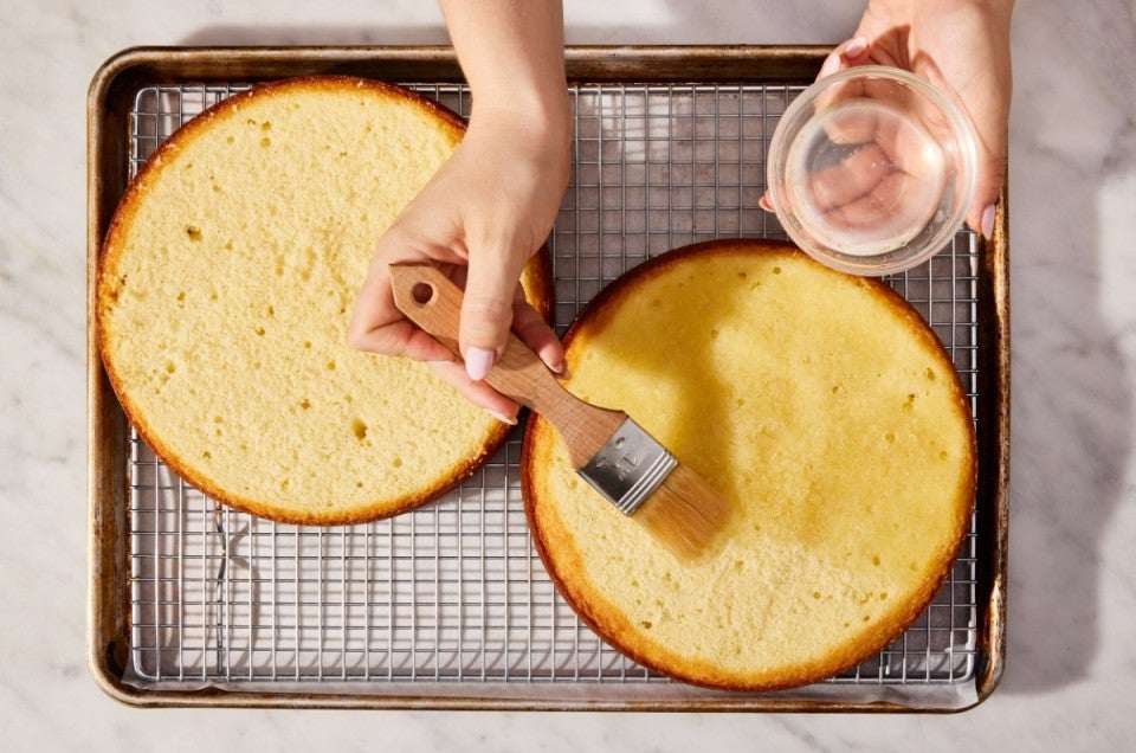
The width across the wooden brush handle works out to 24 mm.
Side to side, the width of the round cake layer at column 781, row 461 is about 218 mm.
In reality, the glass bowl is 99 mm wide.
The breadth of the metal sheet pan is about 483 mm.
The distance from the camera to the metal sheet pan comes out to 727 mm.
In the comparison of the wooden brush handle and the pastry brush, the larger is the pastry brush.
